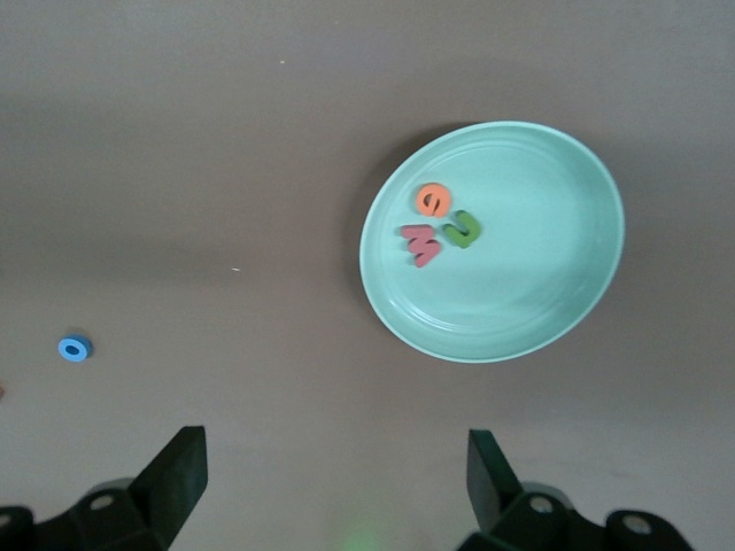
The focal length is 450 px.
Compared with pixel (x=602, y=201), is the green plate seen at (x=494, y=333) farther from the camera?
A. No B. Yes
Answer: B
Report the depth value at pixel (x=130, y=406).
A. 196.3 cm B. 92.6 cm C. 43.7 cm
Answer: C
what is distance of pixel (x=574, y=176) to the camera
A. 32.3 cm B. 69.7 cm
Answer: A
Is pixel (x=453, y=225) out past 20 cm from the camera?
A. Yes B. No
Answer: A
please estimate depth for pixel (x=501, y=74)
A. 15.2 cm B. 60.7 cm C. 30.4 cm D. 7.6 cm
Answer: C
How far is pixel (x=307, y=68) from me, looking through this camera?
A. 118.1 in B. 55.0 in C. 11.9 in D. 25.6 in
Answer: C
